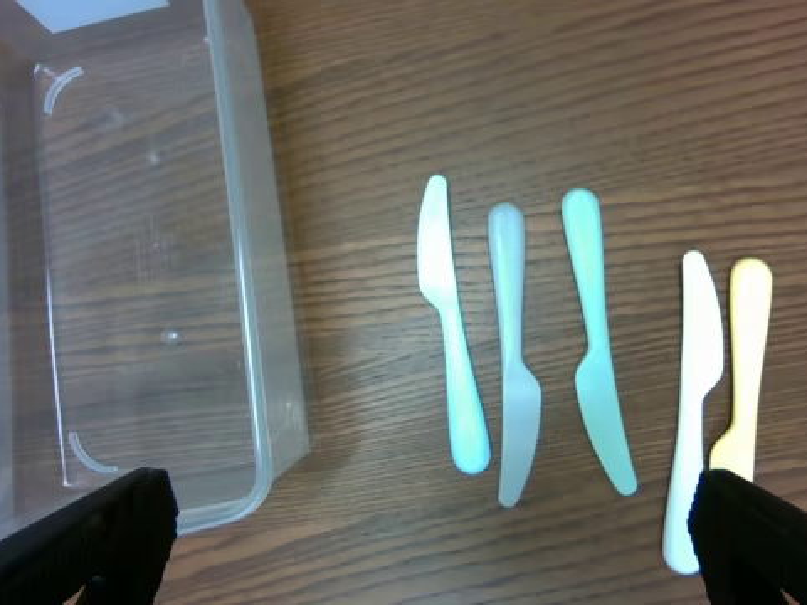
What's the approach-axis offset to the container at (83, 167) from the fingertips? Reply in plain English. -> Moving straight along its axis, the tool tip reaches the level of the container at (83, 167) after 11.6 in.
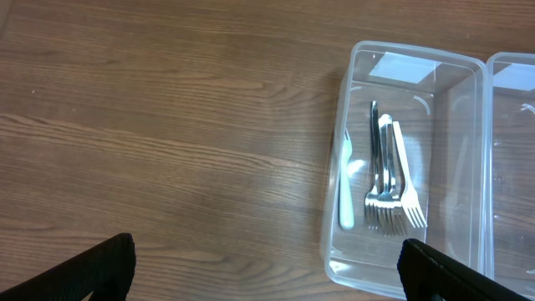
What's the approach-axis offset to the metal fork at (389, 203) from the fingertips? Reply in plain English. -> Moving straight along its axis, the tool tip reaches the level of the metal fork at (389, 203) after 10.5 in.
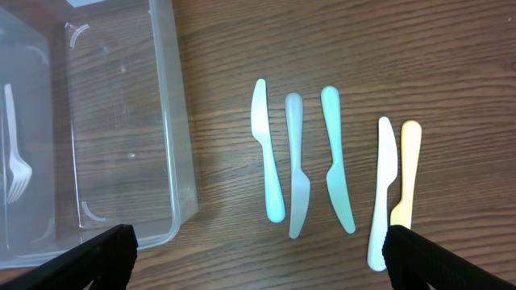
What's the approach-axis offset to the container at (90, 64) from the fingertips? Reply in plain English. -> Moving straight along its axis, the tool tip reaches the level of the container at (90, 64) after 11.9 in.
